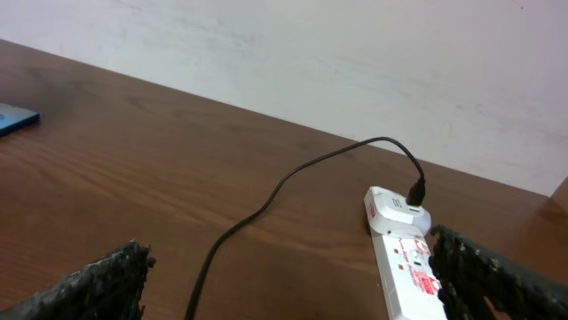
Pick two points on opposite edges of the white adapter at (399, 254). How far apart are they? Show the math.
Actual size ≈ 5.8 cm
Edges: (376, 260), (427, 249)
Apparent size = √((427 - 376)² + (260 - 249)²) = 52 px
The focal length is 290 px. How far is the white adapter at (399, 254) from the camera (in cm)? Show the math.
Depth = focal length × actual size / apparent size = 290 × 5.8 / 52 = 32.3 cm
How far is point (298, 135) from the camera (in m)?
0.540
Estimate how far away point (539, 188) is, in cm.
60.7
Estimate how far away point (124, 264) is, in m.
0.082
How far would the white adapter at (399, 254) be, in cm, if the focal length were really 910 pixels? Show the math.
Depth = focal length × actual size / apparent size = 910 × 5.8 / 52 = 101.5 cm
